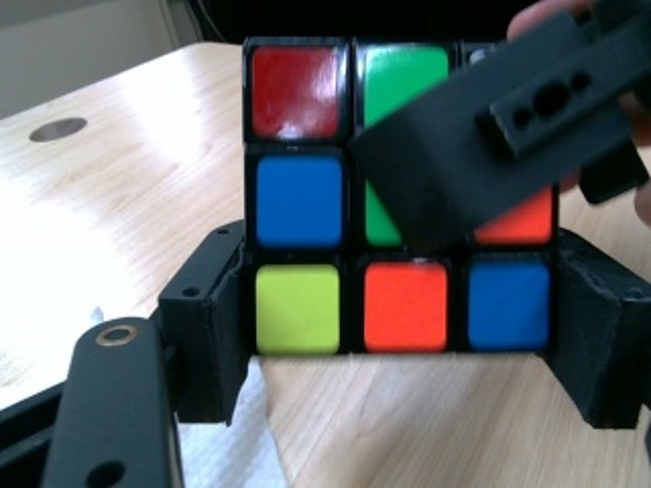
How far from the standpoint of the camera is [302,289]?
78 mm

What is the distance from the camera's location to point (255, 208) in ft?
0.255

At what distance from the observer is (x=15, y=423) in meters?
0.064

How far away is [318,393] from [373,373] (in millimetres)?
23

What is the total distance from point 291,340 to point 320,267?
14mm

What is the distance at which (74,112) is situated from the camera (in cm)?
44.0

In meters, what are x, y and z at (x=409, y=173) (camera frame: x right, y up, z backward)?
(0.013, 0.011, -0.068)

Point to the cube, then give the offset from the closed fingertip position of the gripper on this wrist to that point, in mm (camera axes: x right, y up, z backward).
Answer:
(302, 194), offset (-18, 11, 34)

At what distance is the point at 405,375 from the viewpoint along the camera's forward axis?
17.2 centimetres

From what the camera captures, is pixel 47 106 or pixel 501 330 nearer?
pixel 501 330

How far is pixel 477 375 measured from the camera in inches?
6.61

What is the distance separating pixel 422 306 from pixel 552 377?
0.389 feet

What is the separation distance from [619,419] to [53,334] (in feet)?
0.742

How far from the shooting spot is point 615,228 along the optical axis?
0.221 meters

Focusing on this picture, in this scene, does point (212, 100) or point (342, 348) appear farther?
point (212, 100)

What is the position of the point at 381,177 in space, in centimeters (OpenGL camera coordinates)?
(0.9, 1.1, -7.2)

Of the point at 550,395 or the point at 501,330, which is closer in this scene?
the point at 501,330

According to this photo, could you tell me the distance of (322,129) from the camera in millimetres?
76
